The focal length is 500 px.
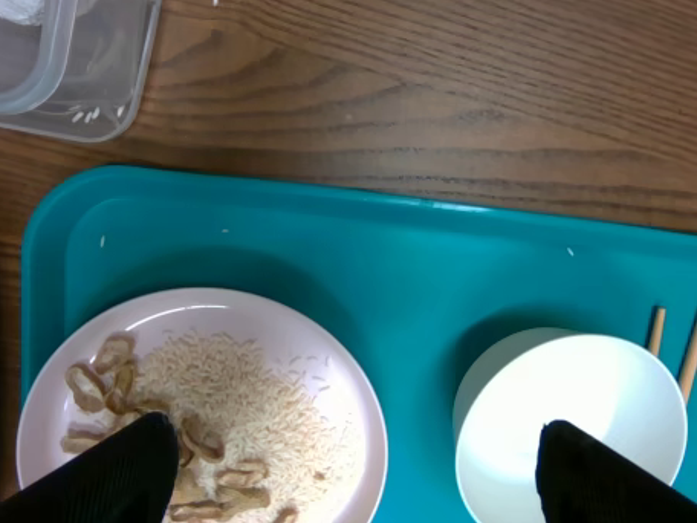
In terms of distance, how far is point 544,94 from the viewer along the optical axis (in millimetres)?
256

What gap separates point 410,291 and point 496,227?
57 millimetres

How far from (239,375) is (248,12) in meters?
0.181

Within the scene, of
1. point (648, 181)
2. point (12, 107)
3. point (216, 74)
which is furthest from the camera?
point (648, 181)

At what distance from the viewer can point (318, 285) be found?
265mm

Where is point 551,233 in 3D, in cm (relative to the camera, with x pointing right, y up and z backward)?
(10.8, 1.5, -26.2)

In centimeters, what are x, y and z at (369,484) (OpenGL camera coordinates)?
(1.2, -12.3, -27.4)

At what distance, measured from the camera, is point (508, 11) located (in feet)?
0.812

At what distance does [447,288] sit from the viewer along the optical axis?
0.886 ft

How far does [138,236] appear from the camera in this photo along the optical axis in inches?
9.95

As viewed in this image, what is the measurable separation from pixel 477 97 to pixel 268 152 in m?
0.111

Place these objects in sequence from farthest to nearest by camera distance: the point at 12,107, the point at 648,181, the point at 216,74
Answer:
the point at 648,181, the point at 216,74, the point at 12,107

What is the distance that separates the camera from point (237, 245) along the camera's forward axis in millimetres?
258

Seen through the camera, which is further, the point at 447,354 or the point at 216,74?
the point at 447,354

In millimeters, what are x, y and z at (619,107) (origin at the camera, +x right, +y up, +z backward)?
(145, 82, -260)

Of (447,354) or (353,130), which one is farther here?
(447,354)

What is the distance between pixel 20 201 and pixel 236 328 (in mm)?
123

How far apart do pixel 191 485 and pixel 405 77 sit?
9.37 inches

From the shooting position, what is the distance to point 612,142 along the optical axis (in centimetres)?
26.3

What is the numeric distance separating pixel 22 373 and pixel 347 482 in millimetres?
179

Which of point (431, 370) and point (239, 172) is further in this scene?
point (431, 370)

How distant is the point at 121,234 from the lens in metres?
0.252

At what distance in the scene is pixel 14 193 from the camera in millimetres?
248
